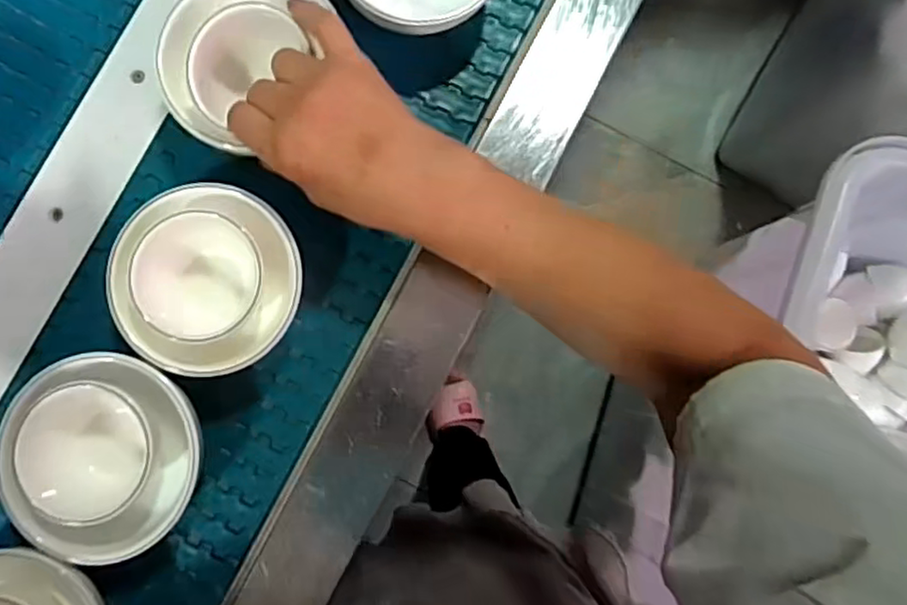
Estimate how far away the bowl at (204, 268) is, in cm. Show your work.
Endpoints: (105, 279), (302, 279)
True size ≈ 12.5 cm
Size in the image = 302 - 105 = 197 px
Focal length ≈ 670 px
Distance from the camera = focal length * true size / size in the image = 670 * 12.5 / 197 = 42.5 cm
